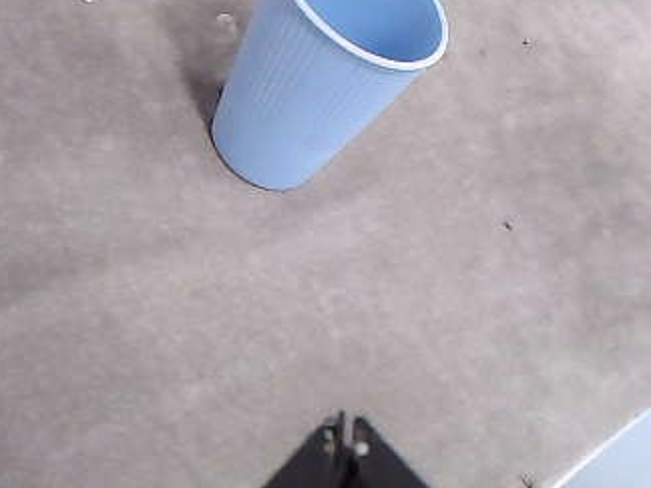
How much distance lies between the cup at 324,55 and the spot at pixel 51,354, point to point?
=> 15.9 cm
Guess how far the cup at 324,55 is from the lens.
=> 37.1 cm
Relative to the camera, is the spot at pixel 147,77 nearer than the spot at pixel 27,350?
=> no
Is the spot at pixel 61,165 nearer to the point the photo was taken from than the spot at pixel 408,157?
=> yes
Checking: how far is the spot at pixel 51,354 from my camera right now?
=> 35.0 cm
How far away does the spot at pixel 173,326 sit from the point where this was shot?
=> 38.4 cm
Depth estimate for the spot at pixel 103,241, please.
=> 39.0 cm
